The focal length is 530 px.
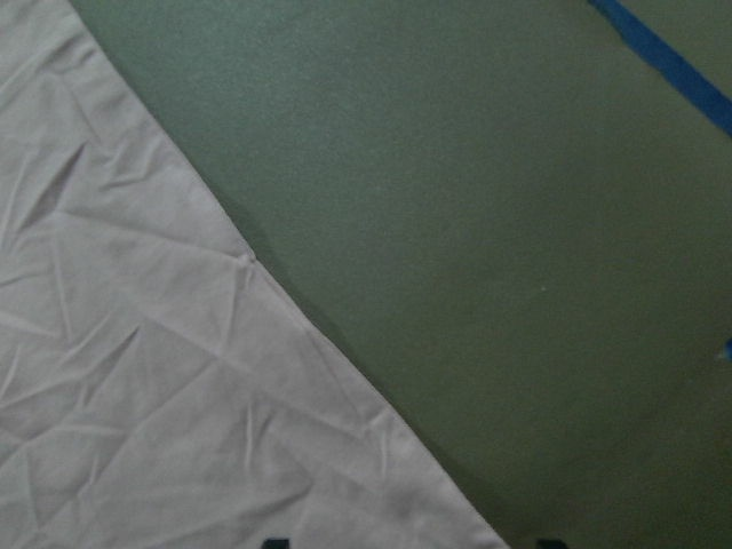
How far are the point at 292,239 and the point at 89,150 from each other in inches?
3.43

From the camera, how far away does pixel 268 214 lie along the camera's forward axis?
0.190m

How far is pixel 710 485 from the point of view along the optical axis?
162mm

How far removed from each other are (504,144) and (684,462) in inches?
4.64

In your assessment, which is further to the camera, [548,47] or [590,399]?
[548,47]

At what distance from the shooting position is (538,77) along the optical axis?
18.9 cm

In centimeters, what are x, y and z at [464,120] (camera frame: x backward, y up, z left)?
(-18.9, 5.4, -3.5)

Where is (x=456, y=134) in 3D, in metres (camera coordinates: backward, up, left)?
(-0.189, 0.049, -0.032)

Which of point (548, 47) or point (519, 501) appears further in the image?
point (548, 47)

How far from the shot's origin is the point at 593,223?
0.179m

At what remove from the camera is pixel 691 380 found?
168mm

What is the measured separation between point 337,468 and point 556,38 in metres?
0.169

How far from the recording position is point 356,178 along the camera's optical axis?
0.189 metres

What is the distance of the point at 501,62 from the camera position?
0.192m

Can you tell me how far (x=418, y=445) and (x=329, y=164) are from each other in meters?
0.102

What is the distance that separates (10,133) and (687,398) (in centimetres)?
26.1

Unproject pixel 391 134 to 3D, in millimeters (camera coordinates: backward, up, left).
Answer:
(-191, 50, -9)

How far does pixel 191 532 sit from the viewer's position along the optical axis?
0.174 m

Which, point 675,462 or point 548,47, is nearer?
point 675,462

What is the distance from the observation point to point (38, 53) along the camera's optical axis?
0.210 meters

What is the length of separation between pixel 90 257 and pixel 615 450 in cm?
19.2
